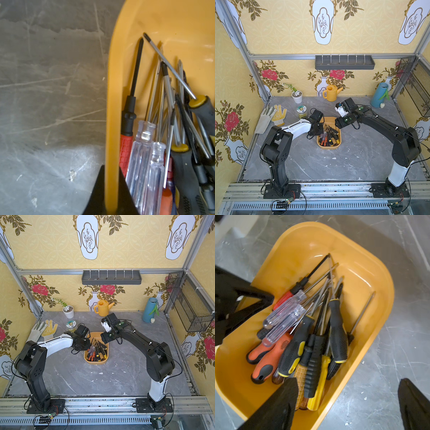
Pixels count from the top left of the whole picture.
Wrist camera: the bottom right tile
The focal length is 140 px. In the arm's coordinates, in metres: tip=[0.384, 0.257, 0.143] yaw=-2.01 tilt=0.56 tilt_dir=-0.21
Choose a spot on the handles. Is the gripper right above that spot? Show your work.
Handles: pixel (298, 340)
Going straight down, the gripper lands at: (354, 347)
Offset right in the image ~ -0.079 m
Offset up in the image ~ 0.010 m
Image right, in the arm's axes = (cos(yaw), sin(yaw)) = (cos(-2.01), sin(-2.01)) = (-0.425, -0.905)
Image up, in the arm's axes = (-sin(yaw), cos(yaw)) = (0.905, -0.425)
Move = offset right * image right + offset up * image up = -0.079 * (-0.425, -0.905) + 0.010 * (0.905, -0.425) = (0.043, 0.067) m
Target = tip + move = (0.384, 0.257) + (0.043, 0.067) = (0.427, 0.324) m
Length of the move = sqrt(0.043**2 + 0.067**2) = 0.080 m
Lined up (within 0.02 m)? 0.080 >= 0.02, so no
